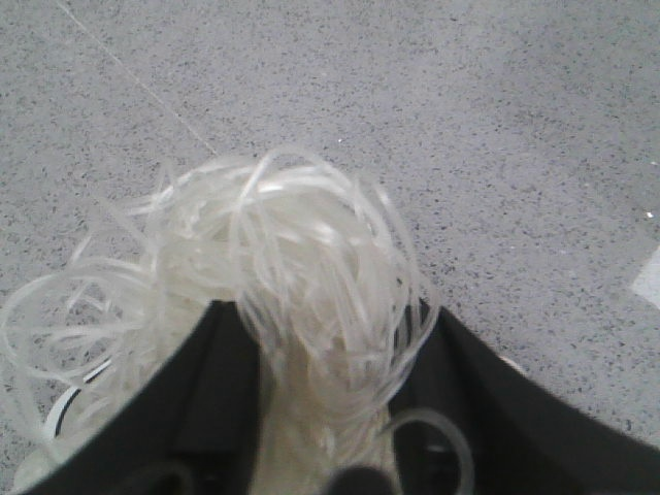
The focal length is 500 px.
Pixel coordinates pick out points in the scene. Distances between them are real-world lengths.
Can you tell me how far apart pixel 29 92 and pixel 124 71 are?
53mm

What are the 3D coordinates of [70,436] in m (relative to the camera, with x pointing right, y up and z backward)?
(-0.097, -0.079, -0.189)

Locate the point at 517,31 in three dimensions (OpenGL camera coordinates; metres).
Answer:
(0.132, 0.137, -0.361)

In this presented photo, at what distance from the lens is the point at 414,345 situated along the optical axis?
0.100 metres

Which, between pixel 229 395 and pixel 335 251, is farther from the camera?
pixel 335 251

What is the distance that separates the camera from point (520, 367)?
0.766 ft

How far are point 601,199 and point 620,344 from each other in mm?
86

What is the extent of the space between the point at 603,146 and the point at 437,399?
0.279 metres

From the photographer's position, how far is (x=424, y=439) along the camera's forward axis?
8.3 centimetres

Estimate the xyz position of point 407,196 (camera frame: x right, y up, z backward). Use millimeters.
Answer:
(42, 16, -278)

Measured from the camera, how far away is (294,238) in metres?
0.124

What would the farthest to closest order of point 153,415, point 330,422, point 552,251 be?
1. point 552,251
2. point 330,422
3. point 153,415

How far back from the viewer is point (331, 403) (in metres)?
0.106

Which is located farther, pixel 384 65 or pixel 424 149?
pixel 384 65

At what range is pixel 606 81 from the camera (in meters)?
0.342

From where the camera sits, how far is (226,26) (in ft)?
1.103

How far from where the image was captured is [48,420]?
0.200 m

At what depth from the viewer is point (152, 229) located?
250 mm

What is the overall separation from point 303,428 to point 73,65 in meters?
0.283

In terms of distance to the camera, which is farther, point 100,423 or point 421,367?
point 100,423

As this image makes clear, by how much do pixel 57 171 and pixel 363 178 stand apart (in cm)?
16.1

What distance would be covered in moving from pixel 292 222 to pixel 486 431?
0.222 feet

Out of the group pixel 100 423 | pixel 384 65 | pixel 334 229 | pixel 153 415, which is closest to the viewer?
pixel 153 415
